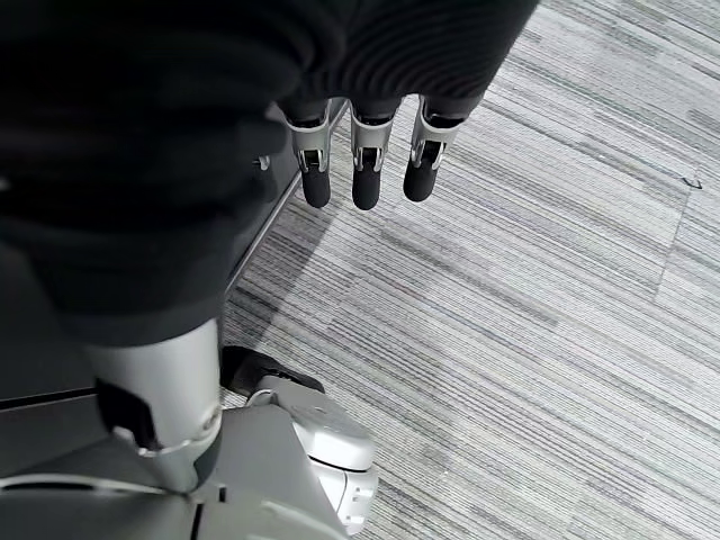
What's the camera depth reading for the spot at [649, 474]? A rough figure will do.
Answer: 531mm
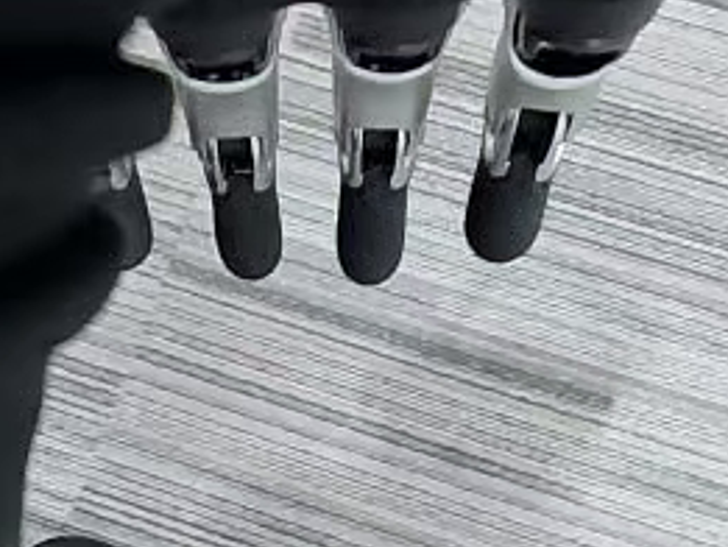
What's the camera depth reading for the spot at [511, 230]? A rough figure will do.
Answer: 189mm
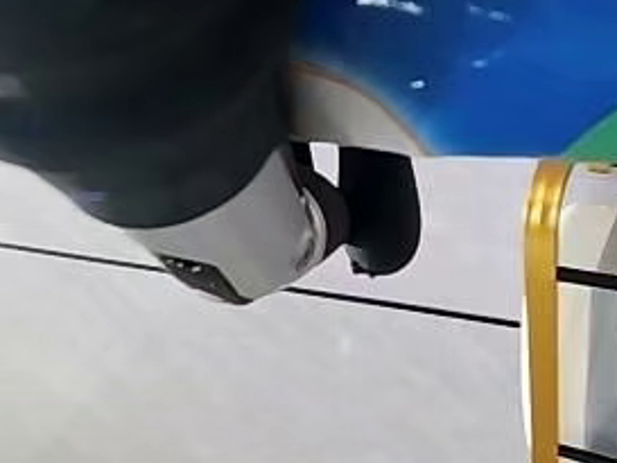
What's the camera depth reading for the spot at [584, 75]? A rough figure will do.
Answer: 86mm
